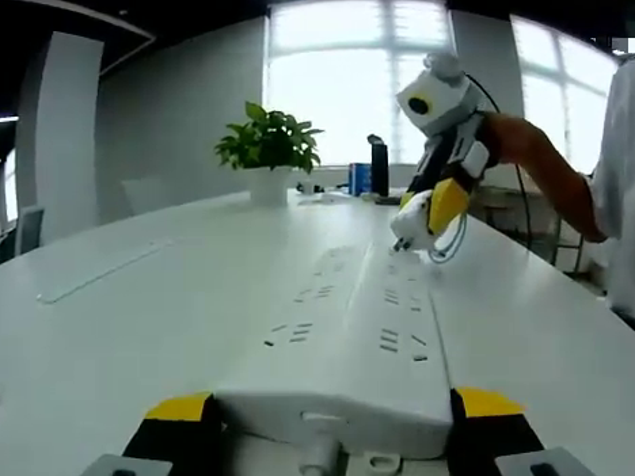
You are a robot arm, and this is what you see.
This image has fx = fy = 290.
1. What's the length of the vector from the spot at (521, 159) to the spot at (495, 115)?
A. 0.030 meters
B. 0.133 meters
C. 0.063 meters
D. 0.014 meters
C. 0.063 meters
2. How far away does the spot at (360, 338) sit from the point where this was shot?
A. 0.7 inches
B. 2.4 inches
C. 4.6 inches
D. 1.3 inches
C. 4.6 inches
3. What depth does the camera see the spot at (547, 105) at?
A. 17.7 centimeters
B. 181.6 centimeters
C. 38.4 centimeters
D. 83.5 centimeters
B. 181.6 centimeters
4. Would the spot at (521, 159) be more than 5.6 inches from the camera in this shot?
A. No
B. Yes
B. Yes
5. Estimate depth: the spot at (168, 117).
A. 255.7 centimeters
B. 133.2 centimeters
A. 255.7 centimeters
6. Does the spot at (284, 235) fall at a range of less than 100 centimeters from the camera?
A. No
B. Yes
B. Yes
